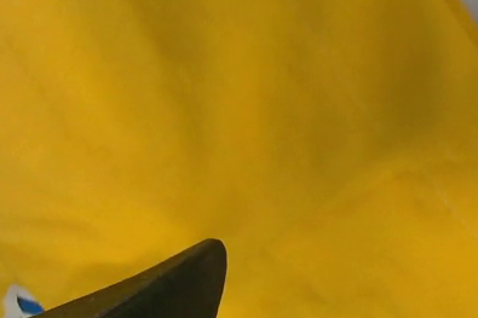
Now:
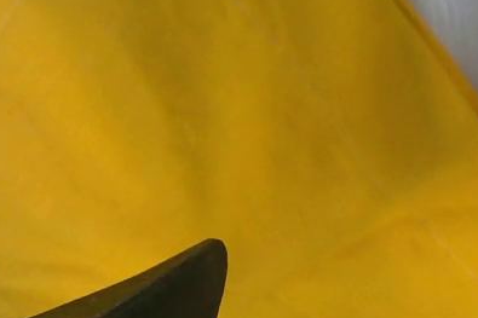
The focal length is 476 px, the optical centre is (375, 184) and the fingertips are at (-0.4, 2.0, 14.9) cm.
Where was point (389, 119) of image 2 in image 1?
[392, 63]
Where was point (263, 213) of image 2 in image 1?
[258, 163]
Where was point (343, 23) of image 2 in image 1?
out of view
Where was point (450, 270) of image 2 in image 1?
[452, 227]
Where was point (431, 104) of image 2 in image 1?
[436, 47]
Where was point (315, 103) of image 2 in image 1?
[315, 46]
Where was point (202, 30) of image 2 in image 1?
out of view
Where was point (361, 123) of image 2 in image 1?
[363, 68]
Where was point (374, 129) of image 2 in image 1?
[377, 74]
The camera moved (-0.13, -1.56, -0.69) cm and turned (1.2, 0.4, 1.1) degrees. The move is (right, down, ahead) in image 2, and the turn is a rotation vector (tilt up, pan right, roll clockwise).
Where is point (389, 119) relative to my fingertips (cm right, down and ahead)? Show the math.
Match in image 1: (392, 63)
Lens distortion: small
With the camera's turn undone = (392, 63) rotated by (-1.2, -0.4, -1.1) degrees = (386, 73)
Shift in y = 73 - 119 = -46 px
Pixels from centre = 73 - 184 = -111 px
Depth = (focal length * move down - pixels from centre * move ahead) / shift = (476 * (-1.56) - (-111) * (-0.69)) / (-46) = (-742.56 - 76.59) / (-46) = -819.15 / (-46) = 17.8 cm
Right of the camera = (x - centre x) * depth / focal length = (389 - 375) * 17.8 / 476 = 0.5 cm
Down from the camera = (y - centre y) * depth / focal length = (119 - 184) * 17.8 / 476 = -2.4 cm
Offset = (right, down, depth) - fingertips = (0.5, -2.4, 17.8) - (-0.4, 2.0, 14.9) = (0.9, -4.4, 2.9) cm
Between the fingers? no
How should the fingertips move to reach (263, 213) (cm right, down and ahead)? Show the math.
Match in image 1: (258, 163)
Lens distortion: small
With the camera's turn undone = (258, 163) rotated by (-1.2, -0.4, -1.1) degrees = (254, 175)
Shift in y = 175 - 213 = -38 px
Pixels from centre = 175 - 184 = -9 px
Depth = (focal length * move down - pixels from centre * move ahead) / shift = (476 * (-1.56) - (-9) * (-0.69)) / (-38) = (-742.56 - 6.21) / (-38) = -748.77 / (-38) = 19.7 cm
Right of the camera = (x - centre x) * depth / focal length = (263 - 375) * 19.7 / 476 = -4.6 cm
Down from the camera = (y - centre y) * depth / focal length = (213 - 184) * 19.7 / 476 = 1.2 cm
Offset = (right, down, depth) - fingertips = (-4.6, 1.2, 19.7) - (-0.4, 2.0, 14.9) = (-4.2, -0.8, 4.8) cm
Between the fingers? no
